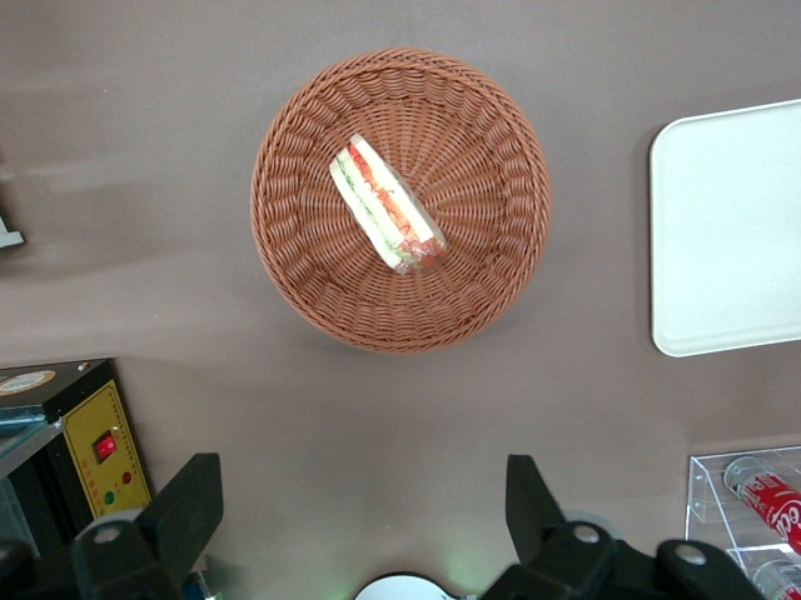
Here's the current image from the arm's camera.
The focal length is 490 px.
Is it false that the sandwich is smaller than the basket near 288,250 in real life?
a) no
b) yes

a) no

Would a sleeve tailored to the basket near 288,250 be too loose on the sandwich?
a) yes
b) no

a) yes

